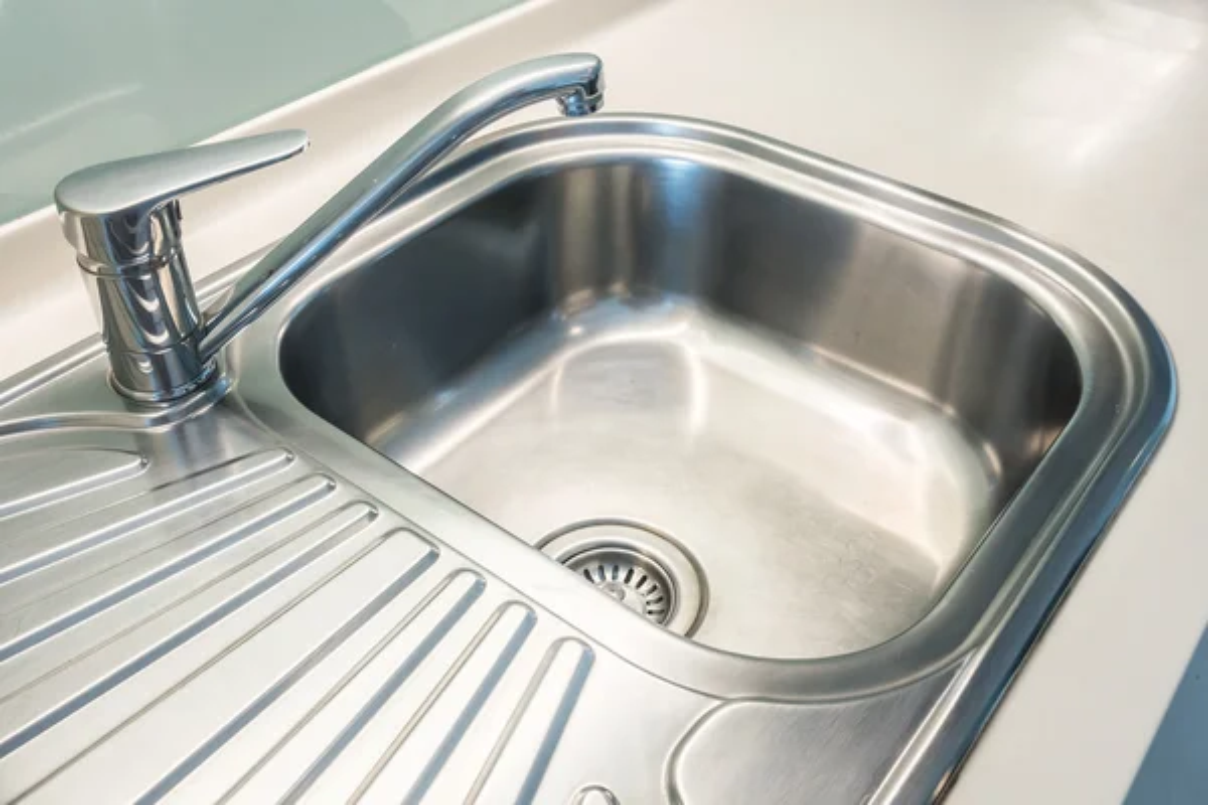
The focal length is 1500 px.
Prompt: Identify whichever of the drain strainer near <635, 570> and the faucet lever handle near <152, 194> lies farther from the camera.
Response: The drain strainer.

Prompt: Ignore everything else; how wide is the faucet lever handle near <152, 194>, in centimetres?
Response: About 4.4 centimetres.

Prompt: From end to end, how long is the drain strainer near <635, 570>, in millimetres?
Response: About 101 millimetres.

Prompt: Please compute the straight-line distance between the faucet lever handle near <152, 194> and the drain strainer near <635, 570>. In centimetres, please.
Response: About 39.5 centimetres.

